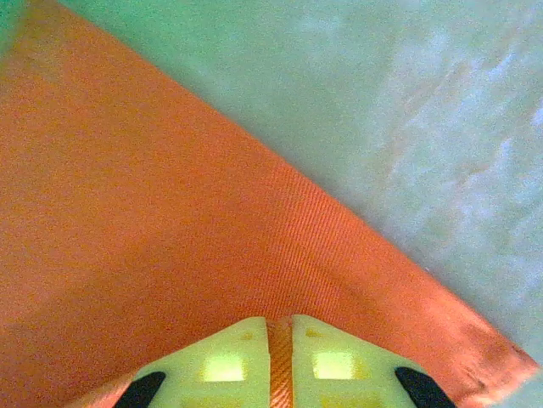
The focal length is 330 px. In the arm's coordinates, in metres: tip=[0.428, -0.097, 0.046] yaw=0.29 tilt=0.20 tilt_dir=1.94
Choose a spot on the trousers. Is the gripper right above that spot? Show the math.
Trousers: at (153, 213)
Where the gripper would land: (280, 295)
Gap right in the picture ≈ -0.042 m
Gap up in the picture ≈ 0.029 m
Picture right, in the arm's axes = (cos(yaw), sin(yaw)) = (cos(0.29), sin(0.29)) = (0.958, 0.286)
Picture up, in the arm's axes = (-sin(yaw), cos(yaw)) = (-0.286, 0.958)
Move = gap right * picture right + gap up * picture up = -0.042 * (0.958, 0.286) + 0.029 * (-0.286, 0.958) = (-0.049, 0.016) m
Goal = tip + move = (0.428, -0.097) + (-0.049, 0.016) = (0.379, -0.081) m
Distance to move = sqrt((-0.049)^2 + 0.016^2) = 0.052 m
Lined up (within 0.02 m)? 0.052 >= 0.02, so no
